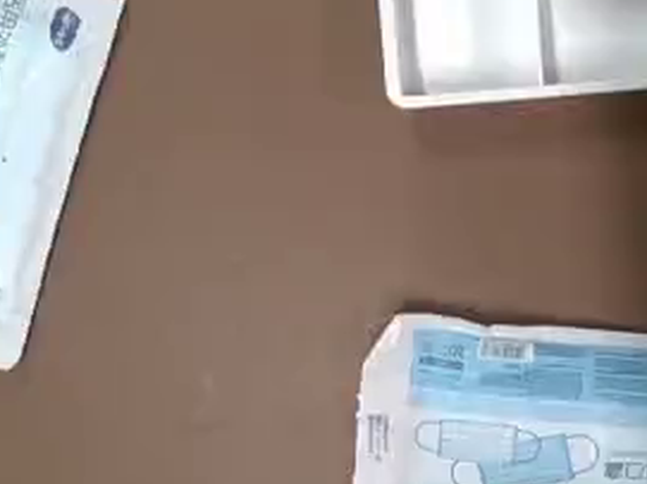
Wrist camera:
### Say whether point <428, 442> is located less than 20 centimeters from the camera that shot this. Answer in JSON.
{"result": false}

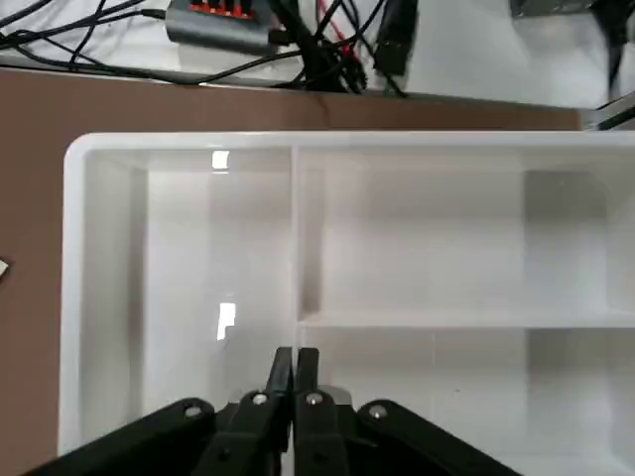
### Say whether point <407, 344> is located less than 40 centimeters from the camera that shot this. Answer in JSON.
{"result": true}

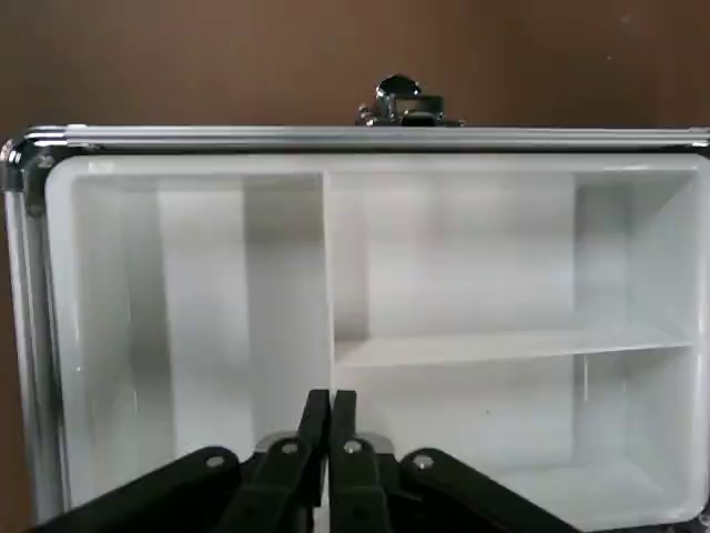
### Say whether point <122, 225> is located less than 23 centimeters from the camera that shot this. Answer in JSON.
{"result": true}

